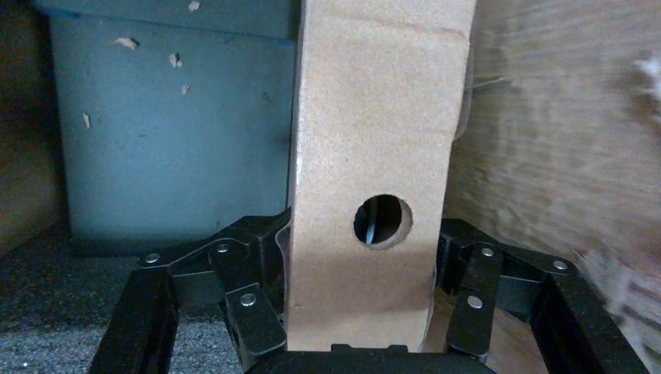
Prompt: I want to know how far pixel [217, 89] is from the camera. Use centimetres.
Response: 26.4 centimetres

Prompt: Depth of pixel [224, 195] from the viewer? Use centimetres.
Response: 29.0 centimetres

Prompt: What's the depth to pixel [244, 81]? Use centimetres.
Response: 26.6 centimetres

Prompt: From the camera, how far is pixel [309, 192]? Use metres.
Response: 0.113 metres

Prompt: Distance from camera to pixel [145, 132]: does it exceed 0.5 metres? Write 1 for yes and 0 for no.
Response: 0

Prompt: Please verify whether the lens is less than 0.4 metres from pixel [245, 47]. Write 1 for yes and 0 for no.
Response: 1

